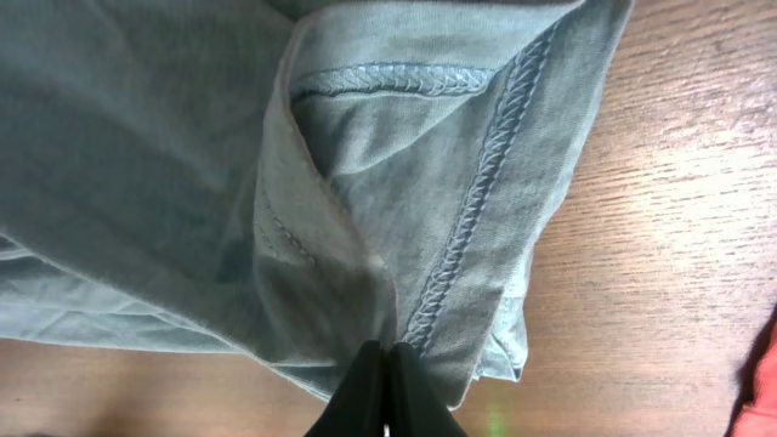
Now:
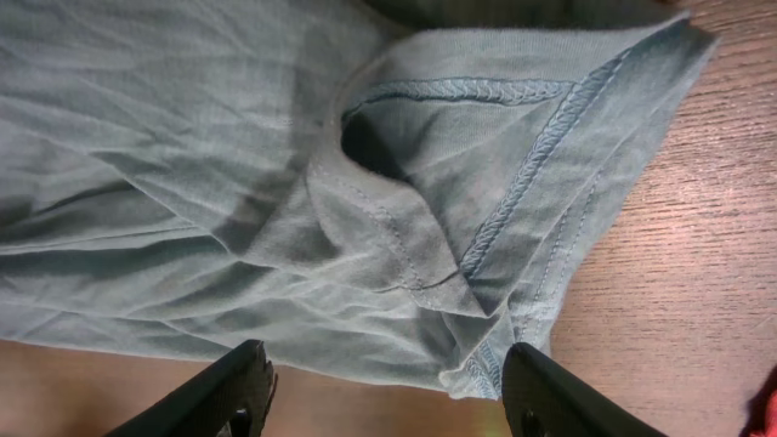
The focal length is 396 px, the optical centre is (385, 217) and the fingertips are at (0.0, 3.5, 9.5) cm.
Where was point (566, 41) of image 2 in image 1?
[481, 17]
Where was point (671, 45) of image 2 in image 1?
[593, 16]
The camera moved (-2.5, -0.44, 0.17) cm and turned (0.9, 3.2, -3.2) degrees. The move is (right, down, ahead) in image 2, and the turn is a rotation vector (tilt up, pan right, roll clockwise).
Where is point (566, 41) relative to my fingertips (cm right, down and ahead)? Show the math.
Same point in image 1: (481, 17)
Lens distortion: small
Corrected for the turn = (481, 17) rotated by (-0.9, -3.2, 3.2) degrees = (468, 32)
Shift in x = 468 − 566 = -98 px
Pixels from centre = 468 − 385 = 83 px
Depth = (focal length × move right − pixels from centre × move ahead) ÷ shift = (396 × (-2.5) − 83 × 0.17) ÷ (-98) = (-990 − 14.11) ÷ (-98) = -1004.11 ÷ (-98) = 10.2 cm
Right of the camera = (x − centre x) × depth ÷ focal length = (566 − 385) × 10.2 ÷ 396 = 4.7 cm
Down from the camera = (y − centre y) × depth ÷ focal length = (41 − 217) × 10.2 ÷ 396 = -4.5 cm
Offset = (right, down, depth) − fingertips = (4.7, -4.5, 10.2) − (0.0, 3.5, 9.5) = (4.7, -8.0, 0.7) cm
Between the fingers? no
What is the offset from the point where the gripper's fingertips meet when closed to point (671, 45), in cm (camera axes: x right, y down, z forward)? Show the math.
Same point in image 1: (593, 16)
Lens distortion: small
Corrected for the turn = (593, 16) rotated by (-0.9, -3.2, 3.2) degrees = (574, 40)
Shift in x = 574 − 671 = -97 px
Pixels from centre = 574 − 385 = 189 px
Depth = (focal length × move right − pixels from centre × move ahead) ÷ shift = (396 × (-2.5) − 189 × 0.17) ÷ (-97) = (-990 − 32.13) ÷ (-97) = -1022.13 ÷ (-97) = 10.5 cm
Right of the camera = (x − centre x) × depth ÷ focal length = (671 − 385) × 10.5 ÷ 396 = 7.6 cm
Down from the camera = (y − centre y) × depth ÷ focal length = (45 − 217) × 10.5 ÷ 396 = -4.6 cm
Offset = (right, down, depth) − fingertips = (7.6, -4.6, 10.5) − (0.0, 3.5, 9.5) = (7.6, -8.1, 1.0) cm
Between the fingers? no
